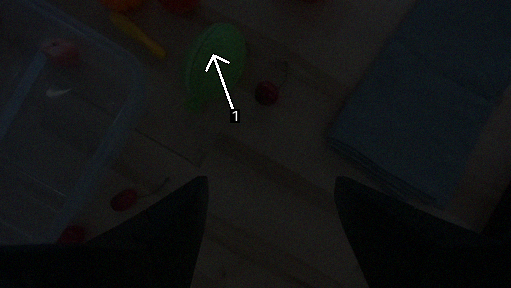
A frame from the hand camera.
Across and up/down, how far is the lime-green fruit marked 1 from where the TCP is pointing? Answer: Left: 0.045 m, up: 0.048 m
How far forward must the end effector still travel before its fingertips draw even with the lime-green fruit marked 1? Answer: 0.130 m
